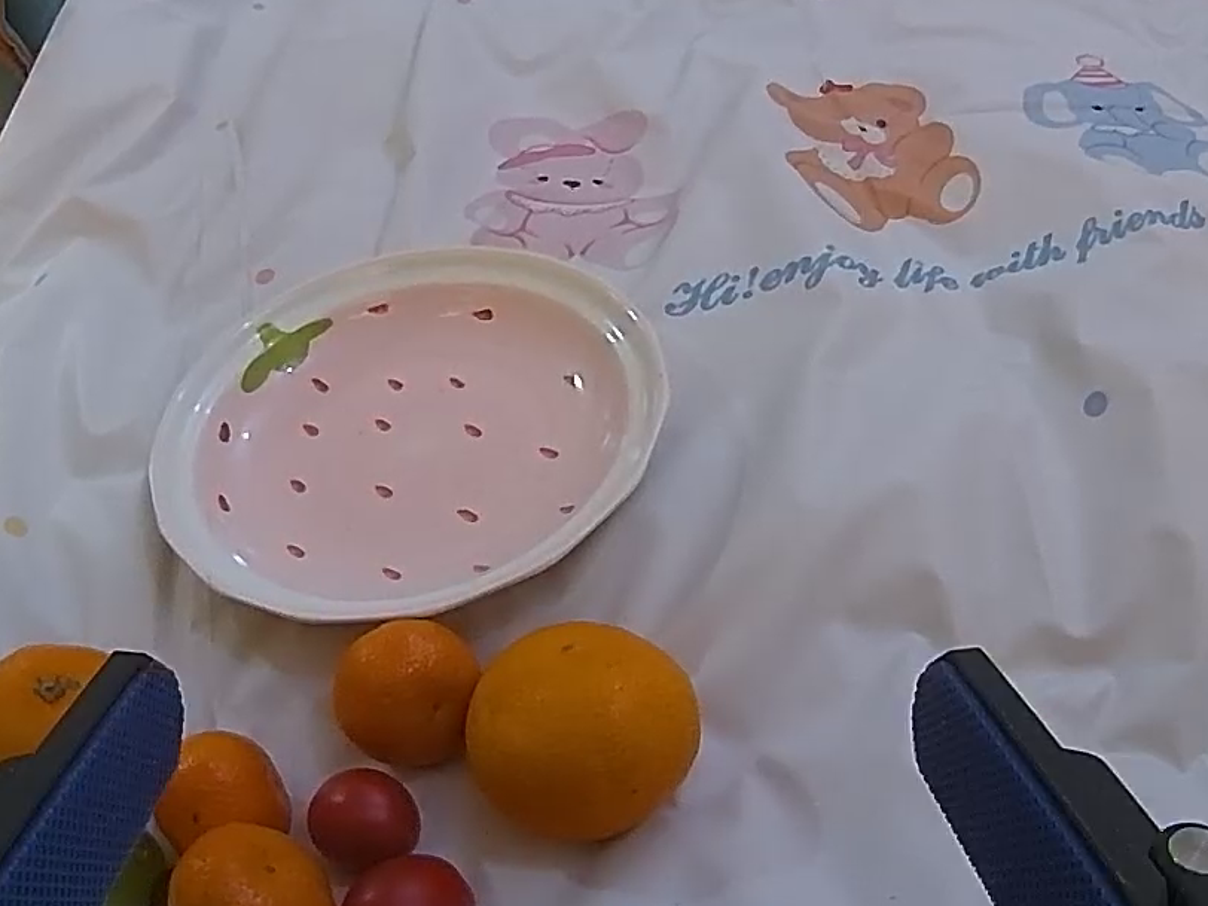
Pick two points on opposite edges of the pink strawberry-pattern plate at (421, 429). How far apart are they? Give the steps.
True span ~ 19.7 cm
Opposite edges: (160, 531), (653, 337)
Span in pixels = sqrt((653 - 160)**2 + (531 - 337)**2) = 530 px
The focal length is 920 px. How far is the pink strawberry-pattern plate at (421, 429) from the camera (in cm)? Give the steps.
Distance = focal length * true span / span in pixels = 920 * 19.7 / 530 = 34.2 cm
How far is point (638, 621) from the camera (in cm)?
27.6
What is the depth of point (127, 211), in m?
0.471
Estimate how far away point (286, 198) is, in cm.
47.9
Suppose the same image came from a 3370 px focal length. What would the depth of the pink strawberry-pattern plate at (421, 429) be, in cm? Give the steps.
Distance = focal length * true span / span in pixels = 3370 * 19.7 / 530 = 125.3 cm
